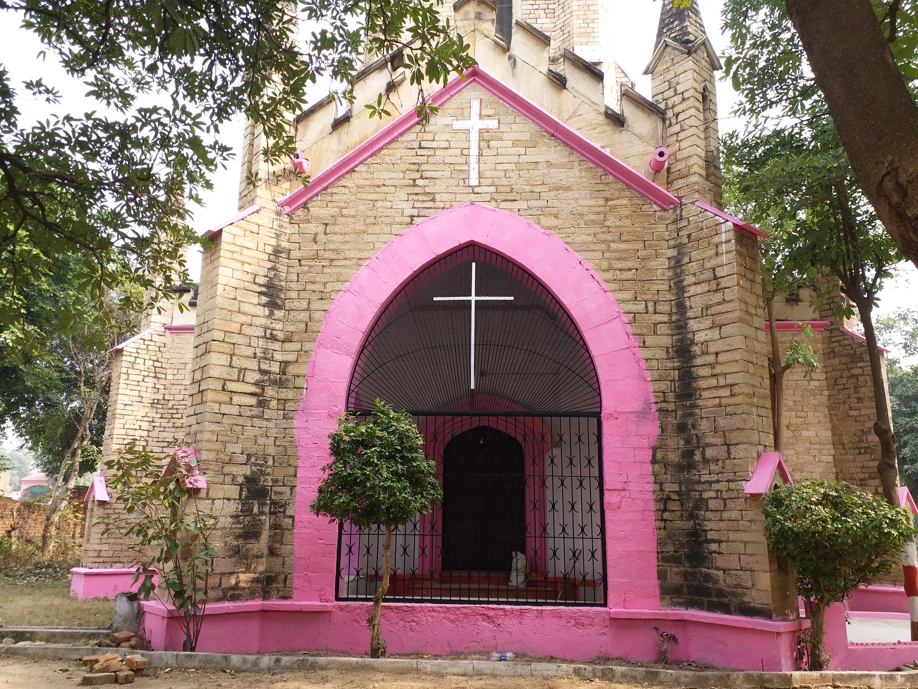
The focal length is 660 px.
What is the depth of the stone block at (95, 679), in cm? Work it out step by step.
Edges: (81, 679), (115, 678)
Actual size ≈ 27.4 cm
Size in pixels = √((115 - 81)² + (679 - 678)²) = 34 px
Depth = focal length × actual size / size in pixels = 660 × 27.4 / 34 = 531.9 cm
